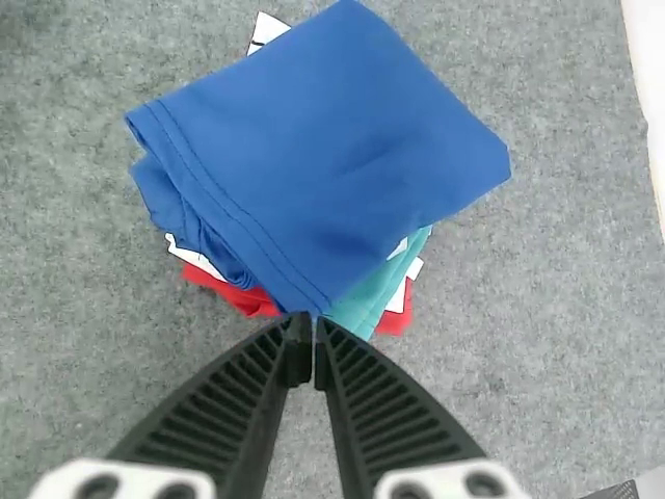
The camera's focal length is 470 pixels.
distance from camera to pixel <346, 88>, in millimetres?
The camera is 262 mm from pixel <346, 88>.
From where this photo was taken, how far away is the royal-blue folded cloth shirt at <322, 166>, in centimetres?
Approximately 24.8 cm.
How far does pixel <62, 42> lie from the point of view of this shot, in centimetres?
28.4 cm.
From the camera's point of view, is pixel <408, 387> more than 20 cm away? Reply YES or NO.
NO
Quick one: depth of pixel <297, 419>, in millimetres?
Its depth is about 307 mm.
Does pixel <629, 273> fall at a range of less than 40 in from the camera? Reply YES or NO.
YES
